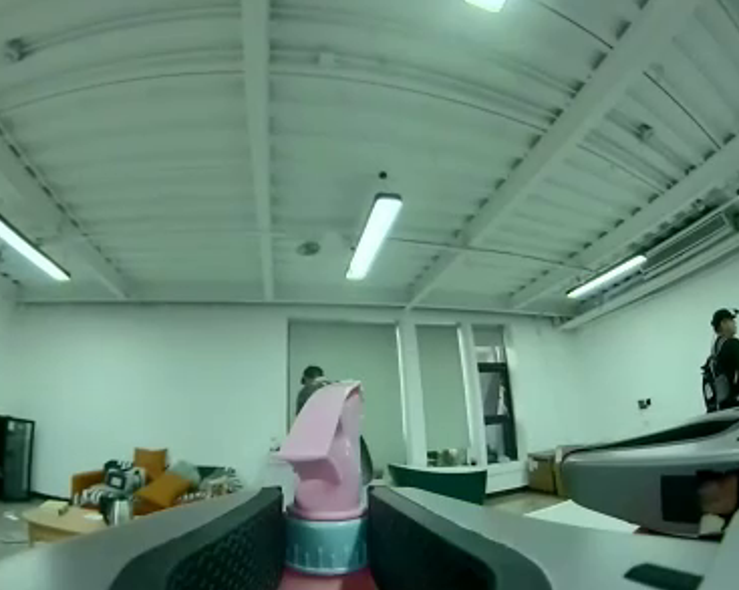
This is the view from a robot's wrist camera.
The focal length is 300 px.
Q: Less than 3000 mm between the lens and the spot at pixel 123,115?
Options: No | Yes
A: Yes
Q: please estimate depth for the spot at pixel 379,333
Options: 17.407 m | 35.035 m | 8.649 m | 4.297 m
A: 4.297 m
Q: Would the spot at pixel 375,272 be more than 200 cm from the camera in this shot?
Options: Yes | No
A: Yes
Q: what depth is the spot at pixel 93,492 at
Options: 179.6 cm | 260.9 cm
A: 179.6 cm
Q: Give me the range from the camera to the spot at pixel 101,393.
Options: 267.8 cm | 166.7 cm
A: 267.8 cm
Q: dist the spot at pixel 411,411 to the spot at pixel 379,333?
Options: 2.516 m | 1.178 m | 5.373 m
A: 1.178 m
